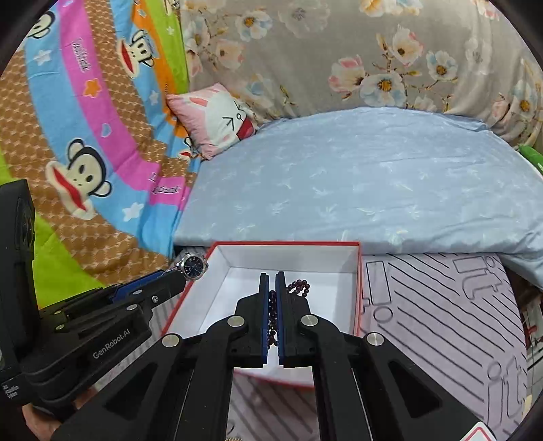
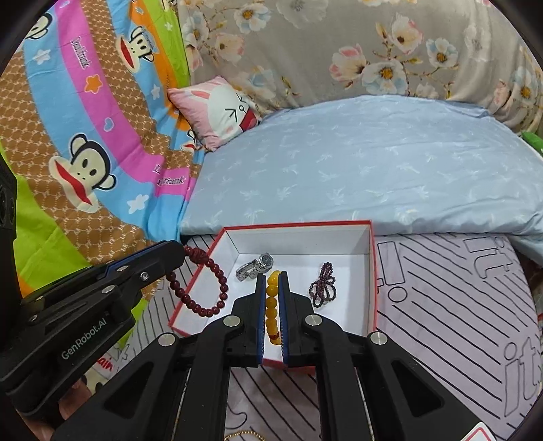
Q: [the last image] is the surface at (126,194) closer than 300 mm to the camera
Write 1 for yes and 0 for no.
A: 0
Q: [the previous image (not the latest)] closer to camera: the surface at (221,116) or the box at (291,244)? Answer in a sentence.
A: The box at (291,244) is closer to the camera.
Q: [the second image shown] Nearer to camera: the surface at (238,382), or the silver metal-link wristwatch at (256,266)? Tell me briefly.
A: Going with the surface at (238,382).
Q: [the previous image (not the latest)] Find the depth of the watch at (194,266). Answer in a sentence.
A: That's 166 mm.
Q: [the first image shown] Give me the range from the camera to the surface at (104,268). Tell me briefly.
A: Roughly 341 mm from the viewpoint.
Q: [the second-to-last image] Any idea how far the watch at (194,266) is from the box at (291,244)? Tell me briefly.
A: Straight line: 159 mm.
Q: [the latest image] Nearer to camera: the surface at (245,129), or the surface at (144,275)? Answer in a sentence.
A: That's the surface at (144,275).
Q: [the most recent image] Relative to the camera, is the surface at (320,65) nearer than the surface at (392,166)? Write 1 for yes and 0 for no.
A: 0
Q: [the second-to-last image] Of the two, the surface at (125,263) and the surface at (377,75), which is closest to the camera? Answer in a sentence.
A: Pretty sure it's the surface at (125,263).
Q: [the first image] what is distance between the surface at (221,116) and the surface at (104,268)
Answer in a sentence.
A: I get 743 mm.
